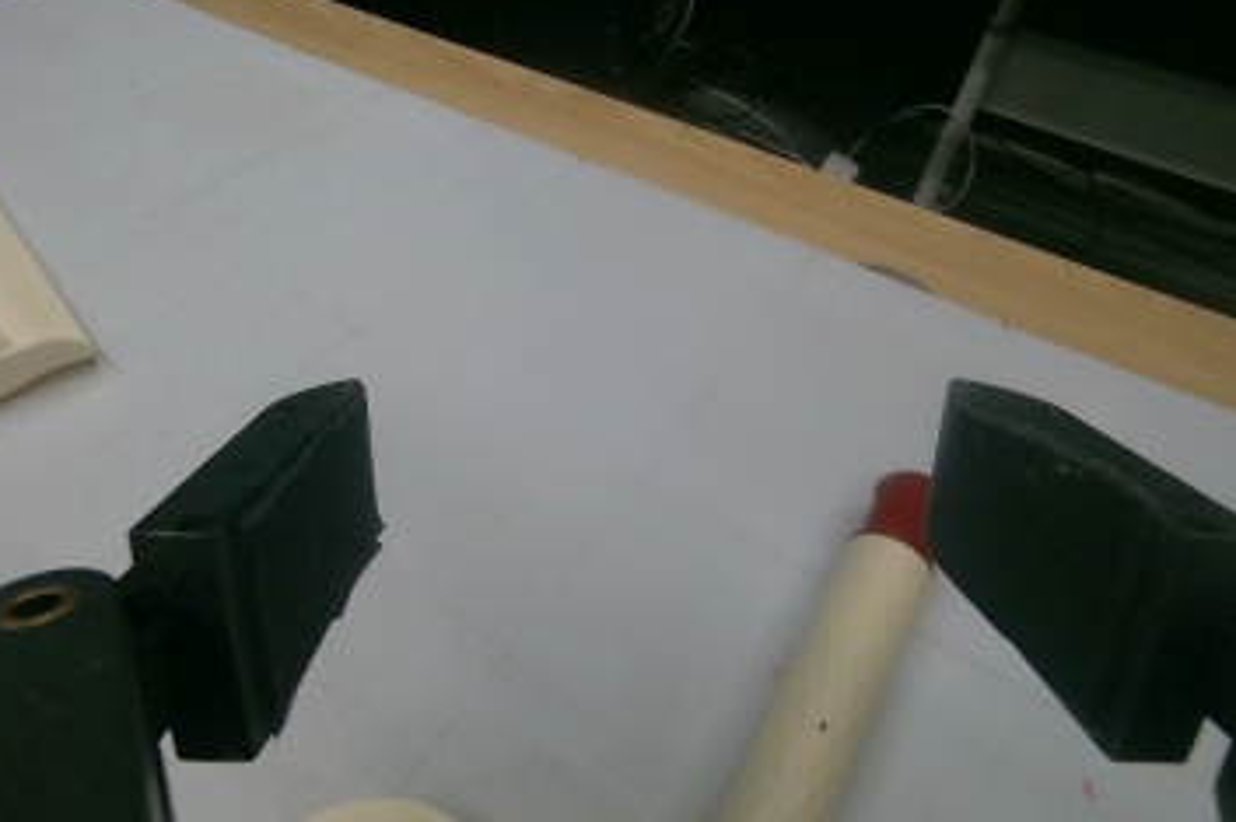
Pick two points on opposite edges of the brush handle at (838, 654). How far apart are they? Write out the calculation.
Real span: about 2.1 cm
Opposite edges: (808, 641), (887, 677)
Apparent span = sqrt((887 - 808)^2 + (677 - 641)^2) = 87 px
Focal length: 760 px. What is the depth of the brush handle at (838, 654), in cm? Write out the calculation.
Distance = focal length * real span / apparent span = 760 * 2.1 / 87 = 18.3 cm
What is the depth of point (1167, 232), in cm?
158.7
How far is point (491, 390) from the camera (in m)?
0.259
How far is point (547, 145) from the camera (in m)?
0.372
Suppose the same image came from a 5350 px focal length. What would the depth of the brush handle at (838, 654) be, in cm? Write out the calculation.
Distance = focal length * real span / apparent span = 5350 * 2.1 / 87 = 129.1 cm
